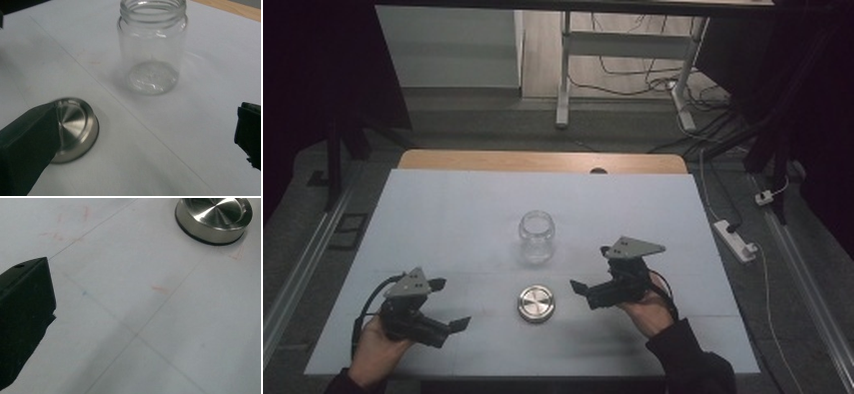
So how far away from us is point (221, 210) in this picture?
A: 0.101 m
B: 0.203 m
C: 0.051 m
B
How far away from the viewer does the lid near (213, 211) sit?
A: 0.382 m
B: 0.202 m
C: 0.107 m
B
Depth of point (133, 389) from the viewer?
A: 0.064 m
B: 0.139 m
B
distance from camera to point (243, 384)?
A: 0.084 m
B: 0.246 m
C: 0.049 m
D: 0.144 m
D
